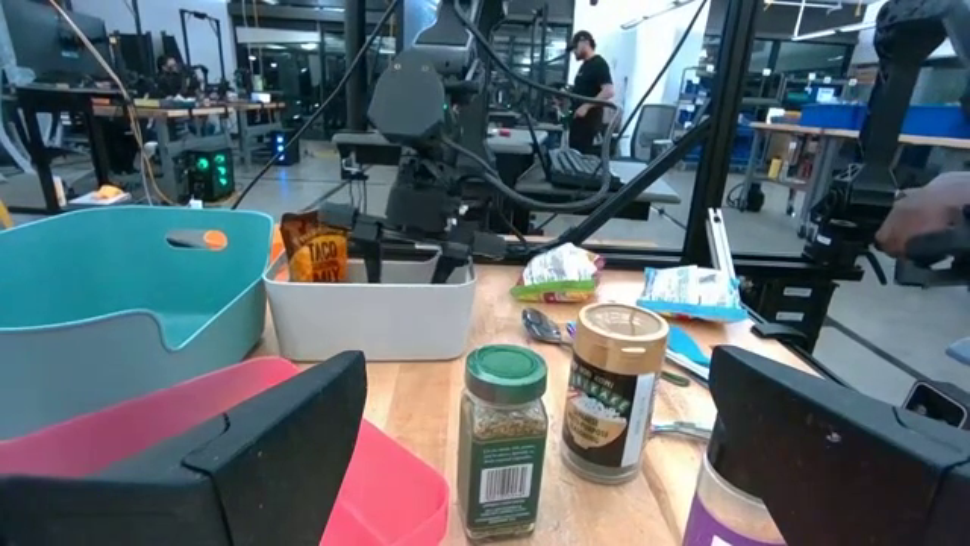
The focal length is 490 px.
The breadth of the brown-lidded jar at pixel column 614, row 393 is about 2 inches.
The length of the brown-lidded jar at pixel column 614, row 393 is about 5 inches.
Going straight from the teal tub at pixel column 123, row 288 to the brown-lidded jar at pixel column 614, row 393 covers 19 inches.
Between the grey bin at pixel column 372, row 310 and the green-lidded spice jar at pixel column 500, row 442, the distance is 9 inches.
